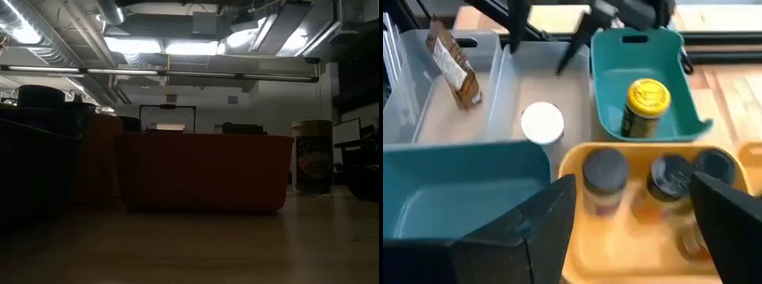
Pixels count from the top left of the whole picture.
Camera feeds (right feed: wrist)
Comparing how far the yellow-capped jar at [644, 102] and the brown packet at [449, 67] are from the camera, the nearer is the yellow-capped jar.
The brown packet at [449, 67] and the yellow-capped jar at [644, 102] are 25.8 centimetres apart.
